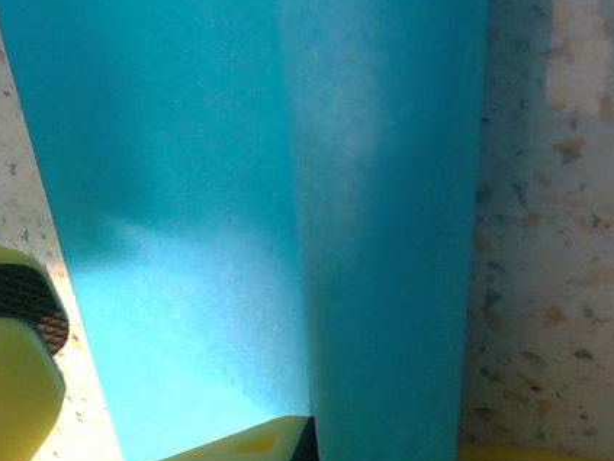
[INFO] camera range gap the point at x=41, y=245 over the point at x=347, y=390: 5.2 cm
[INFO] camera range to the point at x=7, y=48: 9.8 cm
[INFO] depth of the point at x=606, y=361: 6.5 cm
